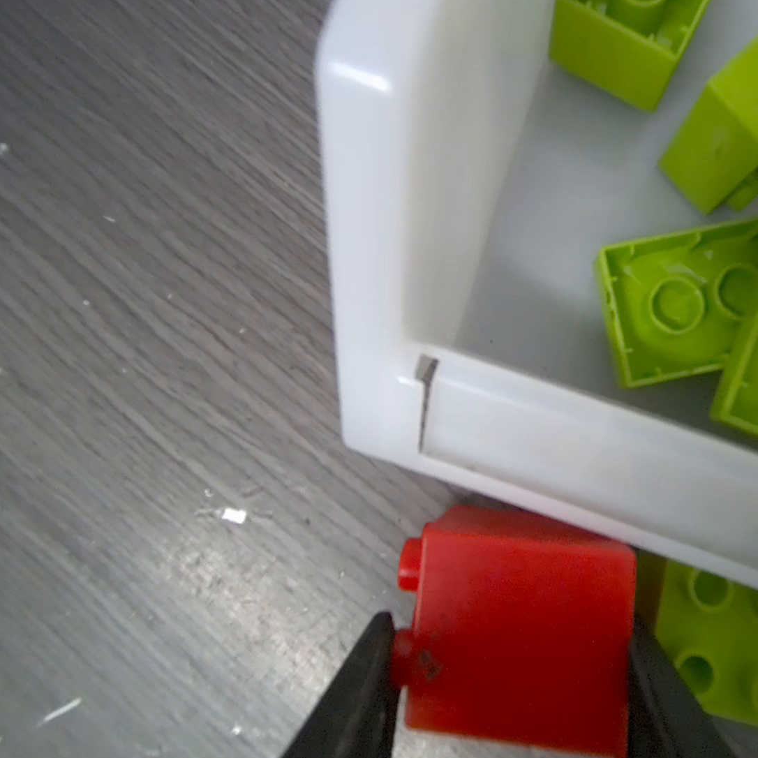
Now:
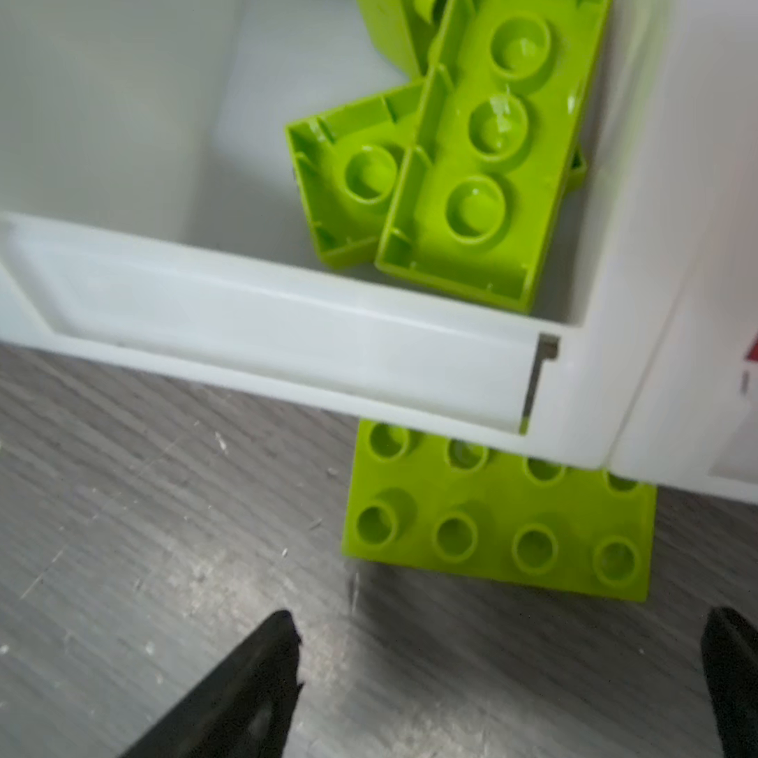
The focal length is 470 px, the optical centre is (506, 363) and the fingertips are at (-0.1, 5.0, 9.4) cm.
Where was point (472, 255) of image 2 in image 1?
out of view
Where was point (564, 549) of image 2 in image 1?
out of view
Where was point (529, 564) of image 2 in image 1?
out of view
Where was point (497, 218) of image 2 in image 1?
out of view
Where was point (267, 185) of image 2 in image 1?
[541, 288]
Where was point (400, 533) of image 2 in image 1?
[722, 685]
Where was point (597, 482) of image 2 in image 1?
out of view
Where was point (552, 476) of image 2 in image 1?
out of view
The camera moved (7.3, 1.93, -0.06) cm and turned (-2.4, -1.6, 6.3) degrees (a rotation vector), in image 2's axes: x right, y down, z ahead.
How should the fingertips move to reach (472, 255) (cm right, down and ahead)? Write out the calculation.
Same point in image 1: out of view, so can't triangulate
Depth by eye ≈ 9.5 cm
Right of the camera = (x - centre x) * depth / focal length = (472 - 506) * 9.5 / 470 = -0.7 cm
Down from the camera = (y - centre y) * depth / focal length = (255 - 363) * 9.5 / 470 = -2.2 cm
From the fingertips = (right, down, depth) - fingertips = (-0.7, -2.2, 9.5) - (-0.1, 5.0, 9.4) = (-0.6, -7.2, 0.1) cm
Between the fingers? no
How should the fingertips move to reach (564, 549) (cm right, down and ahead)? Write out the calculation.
Same point in image 1: out of view, so can't triangulate
Depth by eye ≈ 9.5 cm
Right of the camera ≈ 1.2 cm
Down from the camera ≈ 3.5 cm
From the fingertips = (right, down, depth) - fingertips = (1.2, 3.5, 9.5) - (-0.1, 5.0, 9.4) = (1.3, -1.5, 0.1) cm
Between the fingers? maybe
